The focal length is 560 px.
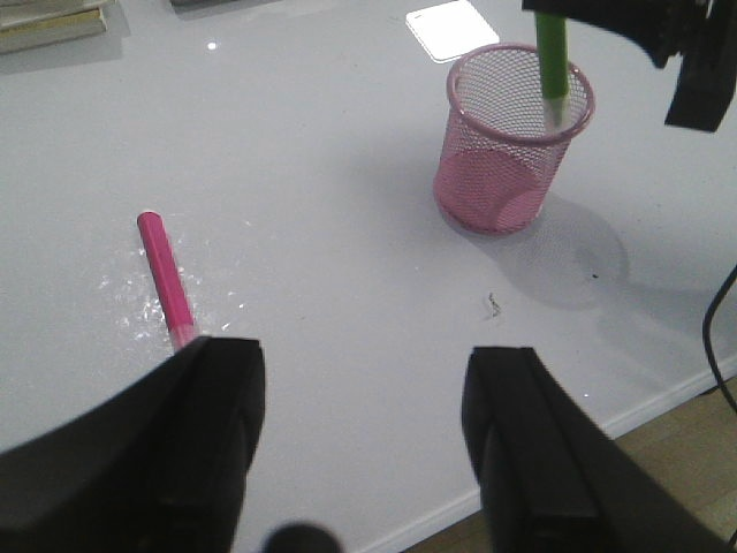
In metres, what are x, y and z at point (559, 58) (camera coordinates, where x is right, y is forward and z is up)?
(0.106, 0.319, 0.108)

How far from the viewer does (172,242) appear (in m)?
0.394

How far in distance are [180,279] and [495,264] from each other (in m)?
0.213

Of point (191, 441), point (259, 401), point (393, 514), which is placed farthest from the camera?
point (393, 514)

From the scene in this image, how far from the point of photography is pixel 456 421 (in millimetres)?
332

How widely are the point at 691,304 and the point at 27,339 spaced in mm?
427

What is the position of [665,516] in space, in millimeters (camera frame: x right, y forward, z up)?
(37, 70, -33)

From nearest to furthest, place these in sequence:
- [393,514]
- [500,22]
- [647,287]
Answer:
[393,514], [647,287], [500,22]

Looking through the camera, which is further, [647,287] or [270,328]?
[647,287]

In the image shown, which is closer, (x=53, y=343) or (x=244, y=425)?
(x=244, y=425)

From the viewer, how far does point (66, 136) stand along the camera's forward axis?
446 mm

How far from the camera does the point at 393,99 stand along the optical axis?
1.573 feet

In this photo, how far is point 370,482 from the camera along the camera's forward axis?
0.312 meters

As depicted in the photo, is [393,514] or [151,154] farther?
[151,154]

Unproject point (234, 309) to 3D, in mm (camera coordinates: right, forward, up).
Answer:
(-88, 367, -38)

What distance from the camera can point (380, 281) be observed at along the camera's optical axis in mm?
382

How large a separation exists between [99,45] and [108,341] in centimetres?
29.5

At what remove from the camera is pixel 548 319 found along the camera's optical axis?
1.213ft

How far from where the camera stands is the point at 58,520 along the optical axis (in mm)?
63

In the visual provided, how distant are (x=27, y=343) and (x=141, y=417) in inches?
12.67

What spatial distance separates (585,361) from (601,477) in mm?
299

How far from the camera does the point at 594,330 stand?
0.367m

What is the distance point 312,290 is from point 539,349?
0.495 feet
